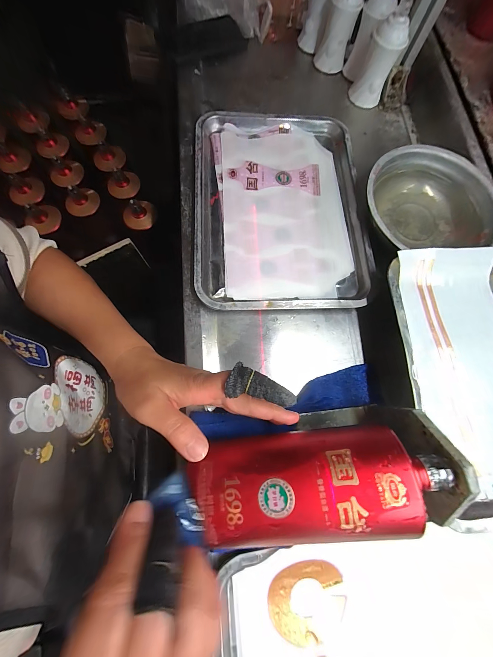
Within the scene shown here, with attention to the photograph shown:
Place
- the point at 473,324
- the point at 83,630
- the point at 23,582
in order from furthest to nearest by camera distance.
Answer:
the point at 473,324 > the point at 23,582 > the point at 83,630

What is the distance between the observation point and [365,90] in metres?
0.446

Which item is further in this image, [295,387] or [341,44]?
[341,44]

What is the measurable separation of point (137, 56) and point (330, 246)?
0.717m

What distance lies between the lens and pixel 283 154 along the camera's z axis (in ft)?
1.369

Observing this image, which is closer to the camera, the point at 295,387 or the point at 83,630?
the point at 83,630

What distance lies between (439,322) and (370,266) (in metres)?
0.112

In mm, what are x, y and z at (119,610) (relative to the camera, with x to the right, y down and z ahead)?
(-61, 137, 118)

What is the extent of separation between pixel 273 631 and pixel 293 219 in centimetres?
50.3

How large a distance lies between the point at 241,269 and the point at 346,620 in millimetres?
419

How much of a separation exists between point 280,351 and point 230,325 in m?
0.077

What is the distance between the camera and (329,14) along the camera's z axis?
0.416 metres

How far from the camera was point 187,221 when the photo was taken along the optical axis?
0.365m

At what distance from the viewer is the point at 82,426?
254mm

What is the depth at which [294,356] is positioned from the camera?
0.334 metres

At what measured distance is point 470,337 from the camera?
1.019ft

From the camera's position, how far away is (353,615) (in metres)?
0.263

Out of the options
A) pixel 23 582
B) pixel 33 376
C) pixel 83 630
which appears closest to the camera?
pixel 83 630

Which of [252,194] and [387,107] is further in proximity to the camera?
[387,107]

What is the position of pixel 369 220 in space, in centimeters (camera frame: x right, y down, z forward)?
(18.6, -16.3, 36.9)

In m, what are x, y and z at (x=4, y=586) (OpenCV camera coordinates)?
(-0.150, 0.159, 0.151)

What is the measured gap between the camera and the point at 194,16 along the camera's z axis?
19.68 inches

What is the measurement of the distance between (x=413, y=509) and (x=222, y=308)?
0.259 metres
